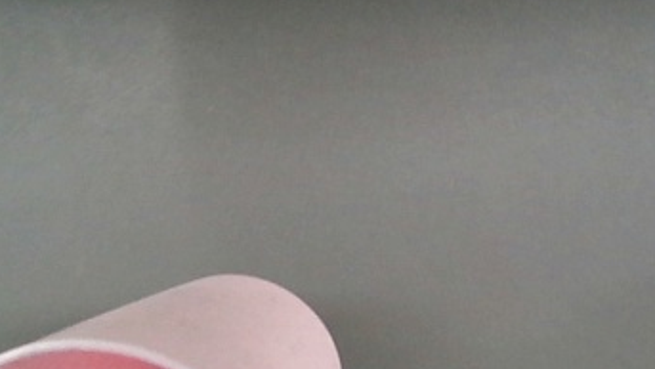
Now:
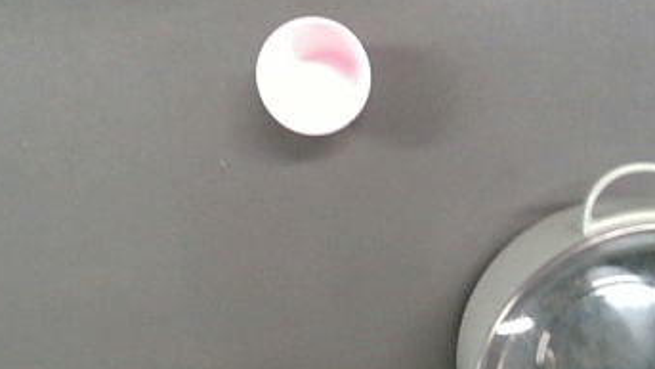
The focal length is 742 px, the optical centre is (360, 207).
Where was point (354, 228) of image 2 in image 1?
out of view
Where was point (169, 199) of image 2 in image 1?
out of view
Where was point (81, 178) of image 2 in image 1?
out of view
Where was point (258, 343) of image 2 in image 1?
out of view
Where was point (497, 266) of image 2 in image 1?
out of view
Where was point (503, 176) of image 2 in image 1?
out of view
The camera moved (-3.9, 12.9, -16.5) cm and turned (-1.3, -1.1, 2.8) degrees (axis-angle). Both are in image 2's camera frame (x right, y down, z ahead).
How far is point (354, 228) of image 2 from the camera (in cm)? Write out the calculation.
Same point in image 1: out of view, so can't triangulate
Estimated depth ≈ 58.4 cm
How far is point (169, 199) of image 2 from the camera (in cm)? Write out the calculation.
Same point in image 1: out of view, so can't triangulate
Estimated depth ≈ 59.3 cm
